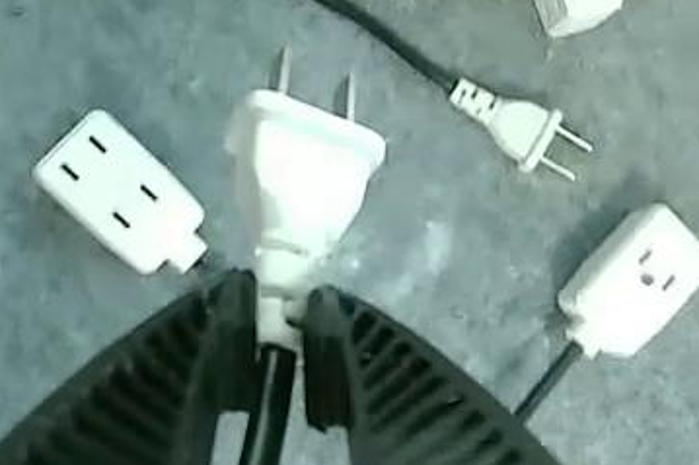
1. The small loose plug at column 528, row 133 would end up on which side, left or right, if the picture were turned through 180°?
left
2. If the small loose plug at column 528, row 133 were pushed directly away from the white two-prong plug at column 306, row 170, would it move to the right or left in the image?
right
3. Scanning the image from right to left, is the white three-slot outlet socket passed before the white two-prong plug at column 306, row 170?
no
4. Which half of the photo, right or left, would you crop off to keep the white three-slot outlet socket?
right
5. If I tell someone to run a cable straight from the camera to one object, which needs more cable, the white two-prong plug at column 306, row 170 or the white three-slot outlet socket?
the white three-slot outlet socket
